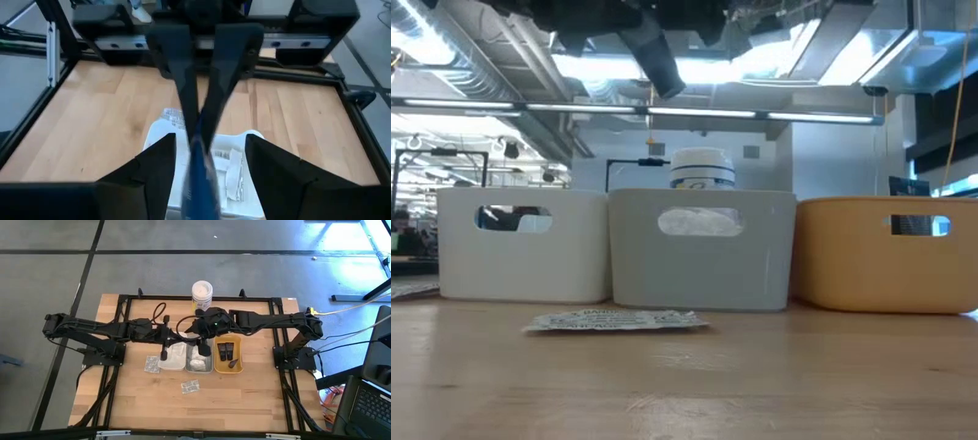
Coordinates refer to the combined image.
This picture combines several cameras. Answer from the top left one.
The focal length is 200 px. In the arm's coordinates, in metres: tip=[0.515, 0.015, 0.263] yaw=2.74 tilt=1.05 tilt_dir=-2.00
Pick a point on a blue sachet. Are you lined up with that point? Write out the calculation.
Blue sachet: pixel (198, 174)
Where the gripper would land, going straight down: (212, 149)
Error right in the image ≈ -0.007 m
Error up in the image ≈ -0.014 m
Image right, in the arm's axes = (cos(yaw), sin(yaw)) = (cos(2.74), sin(2.74)) = (-0.920, 0.391)
Image up, in the arm's axes = (-sin(yaw), cos(yaw)) = (-0.391, -0.920)
Move = error right × image right + error up × image up = -0.007 × (-0.920, 0.391) + (-0.014) × (-0.391, -0.920) = (0.012, 0.010) m
Target = tip + move = (0.515, 0.015) + (0.012, 0.010) = (0.527, 0.025) m
Length of the move = √(0.012² + 0.010²) = 0.016 m
Lined up (within 0.02 m)? 0.016 < 0.02, so yes
